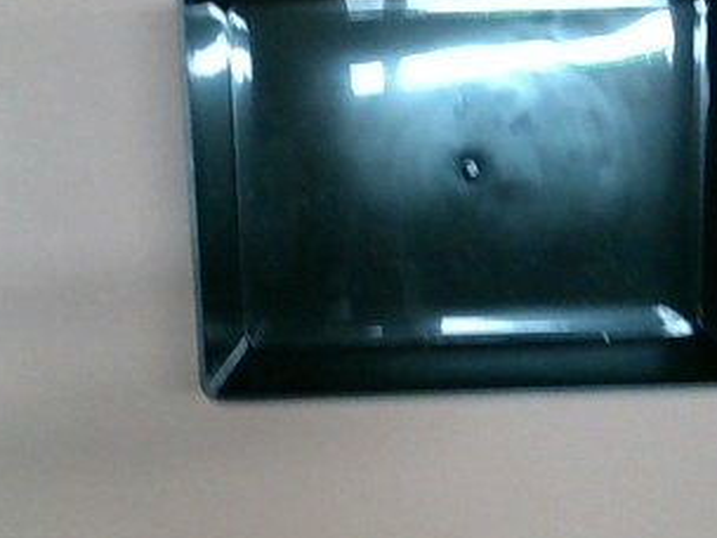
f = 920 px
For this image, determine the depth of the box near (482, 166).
585 mm
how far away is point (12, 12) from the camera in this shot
586 mm
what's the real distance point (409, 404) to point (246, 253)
148 mm
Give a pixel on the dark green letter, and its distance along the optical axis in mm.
Not found
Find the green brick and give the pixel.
No green brick in view
